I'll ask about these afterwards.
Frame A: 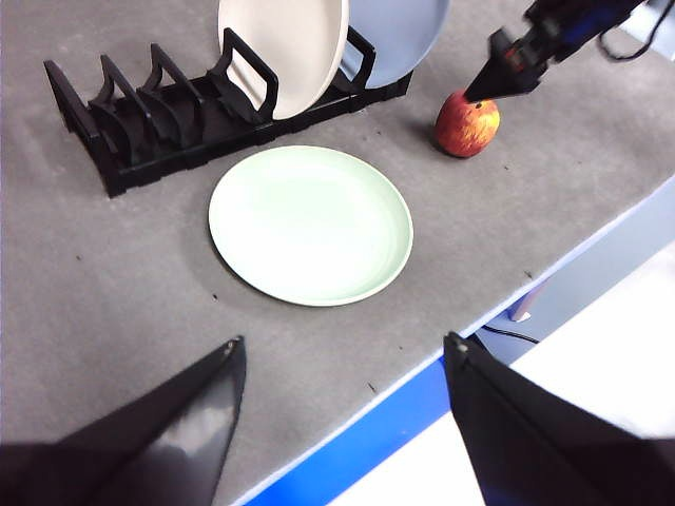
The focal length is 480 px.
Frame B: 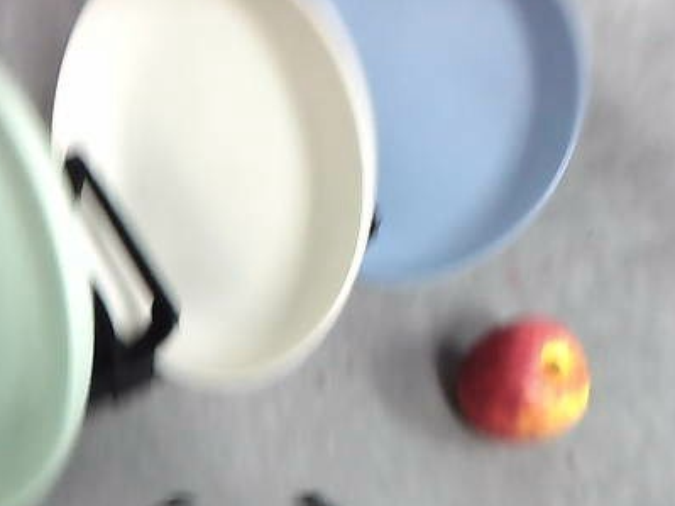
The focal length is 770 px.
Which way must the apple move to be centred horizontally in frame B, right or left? Left.
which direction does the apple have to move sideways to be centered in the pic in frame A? Left.
